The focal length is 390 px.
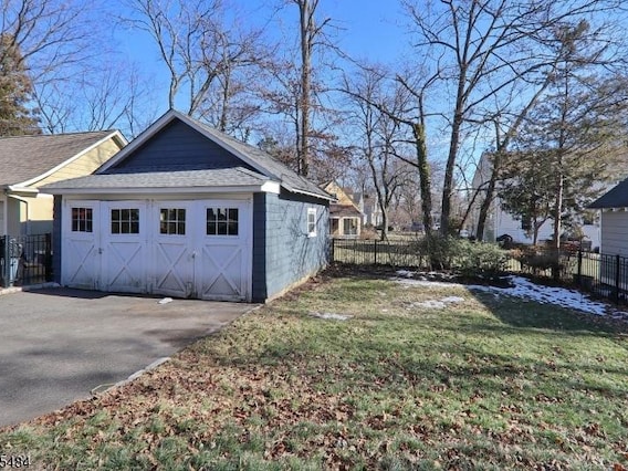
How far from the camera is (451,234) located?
1540cm

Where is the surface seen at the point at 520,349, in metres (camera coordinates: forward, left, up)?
(5.88, -3.14, -1.74)

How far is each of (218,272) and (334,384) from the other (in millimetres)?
5336

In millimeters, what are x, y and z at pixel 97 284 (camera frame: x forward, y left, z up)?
(10123, 5488, -1251)

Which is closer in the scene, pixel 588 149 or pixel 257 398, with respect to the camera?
pixel 257 398

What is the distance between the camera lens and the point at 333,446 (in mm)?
3270

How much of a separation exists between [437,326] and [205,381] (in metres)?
4.39

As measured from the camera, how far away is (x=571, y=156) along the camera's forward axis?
594 inches

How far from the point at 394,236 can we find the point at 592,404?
42.1 metres

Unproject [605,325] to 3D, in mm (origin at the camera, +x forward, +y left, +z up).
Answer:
(7733, -5876, -1817)

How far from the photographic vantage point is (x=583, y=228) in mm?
28545

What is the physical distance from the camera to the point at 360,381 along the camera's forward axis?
4591mm

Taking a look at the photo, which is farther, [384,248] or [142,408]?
[384,248]

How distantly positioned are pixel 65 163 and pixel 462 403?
15.4 metres

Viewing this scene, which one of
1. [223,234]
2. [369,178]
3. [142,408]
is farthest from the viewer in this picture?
[369,178]

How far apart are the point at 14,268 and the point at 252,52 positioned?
17.6m

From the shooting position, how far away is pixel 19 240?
1099 cm

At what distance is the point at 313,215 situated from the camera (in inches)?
535

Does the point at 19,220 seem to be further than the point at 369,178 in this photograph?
No

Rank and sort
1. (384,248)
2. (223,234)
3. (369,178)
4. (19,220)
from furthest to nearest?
(369,178)
(384,248)
(19,220)
(223,234)

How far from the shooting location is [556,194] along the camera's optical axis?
1764cm

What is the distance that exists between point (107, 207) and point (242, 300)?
13.9 feet

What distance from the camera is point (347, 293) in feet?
34.5
